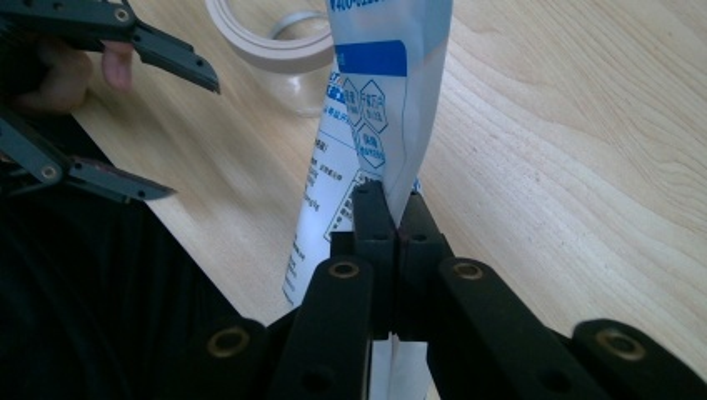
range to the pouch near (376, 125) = 0.10 metres
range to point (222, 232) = 0.25 metres
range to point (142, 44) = 0.16 metres
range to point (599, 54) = 0.25 metres
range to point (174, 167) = 0.26 metres
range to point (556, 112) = 0.25 metres
